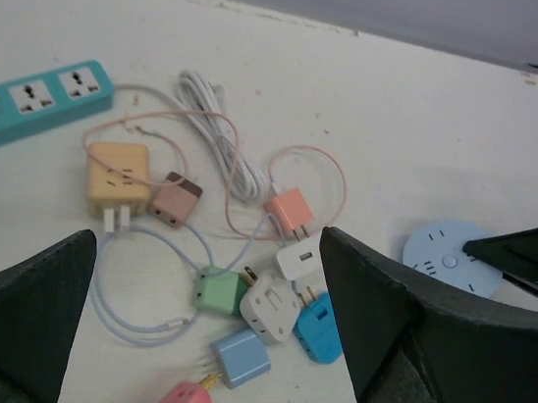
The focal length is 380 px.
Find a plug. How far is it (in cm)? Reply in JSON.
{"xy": [270, 309], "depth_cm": 36.2}
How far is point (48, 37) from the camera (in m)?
0.45
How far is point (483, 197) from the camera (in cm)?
57.0
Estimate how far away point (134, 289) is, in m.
0.37
